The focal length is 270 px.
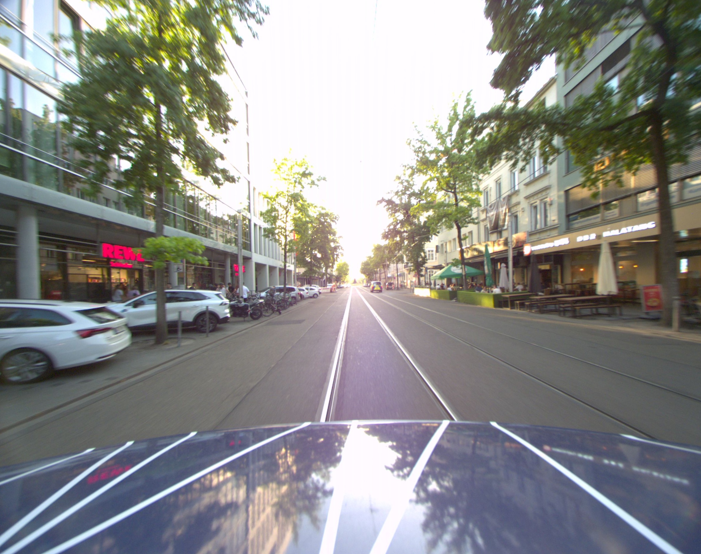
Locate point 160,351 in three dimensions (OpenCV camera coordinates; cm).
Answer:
(-544, 213, 774)

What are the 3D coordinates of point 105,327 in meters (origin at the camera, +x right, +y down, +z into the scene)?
(-5.05, 1.04, 5.61)

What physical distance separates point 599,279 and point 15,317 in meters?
15.9

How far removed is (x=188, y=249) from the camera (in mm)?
7296

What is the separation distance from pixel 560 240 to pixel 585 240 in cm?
168

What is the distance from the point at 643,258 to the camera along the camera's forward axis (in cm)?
1229

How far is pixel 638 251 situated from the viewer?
40.8 feet

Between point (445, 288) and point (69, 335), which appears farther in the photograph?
point (445, 288)

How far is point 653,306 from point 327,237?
3049 cm

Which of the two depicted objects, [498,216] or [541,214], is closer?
[541,214]

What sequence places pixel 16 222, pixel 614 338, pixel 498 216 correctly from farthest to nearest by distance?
pixel 498 216 > pixel 16 222 > pixel 614 338

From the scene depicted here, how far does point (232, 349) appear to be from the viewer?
7.68 metres

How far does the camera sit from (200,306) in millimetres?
9726

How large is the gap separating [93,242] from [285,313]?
990cm

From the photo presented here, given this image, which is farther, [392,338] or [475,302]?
[475,302]

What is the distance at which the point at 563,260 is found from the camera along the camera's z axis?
17.0 meters

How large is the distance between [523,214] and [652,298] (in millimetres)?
13697

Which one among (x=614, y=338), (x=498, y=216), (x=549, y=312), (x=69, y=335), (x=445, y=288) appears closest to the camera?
(x=69, y=335)

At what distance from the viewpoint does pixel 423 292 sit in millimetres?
31558

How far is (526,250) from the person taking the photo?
55.5 ft

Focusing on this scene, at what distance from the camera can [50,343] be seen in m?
4.94

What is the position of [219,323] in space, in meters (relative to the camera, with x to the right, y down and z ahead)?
(-4.82, 1.73, 9.96)

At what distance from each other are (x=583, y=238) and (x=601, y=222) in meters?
3.14
